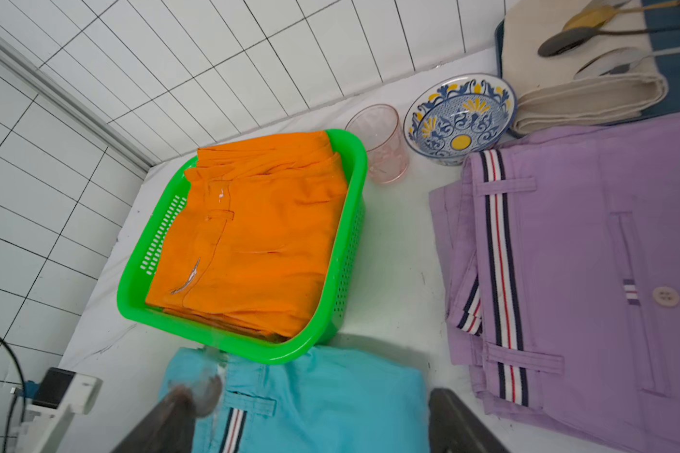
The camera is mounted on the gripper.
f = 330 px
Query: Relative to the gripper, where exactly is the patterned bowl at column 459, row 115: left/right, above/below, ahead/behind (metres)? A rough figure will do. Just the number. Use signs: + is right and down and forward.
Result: [+0.19, -0.01, +0.38]
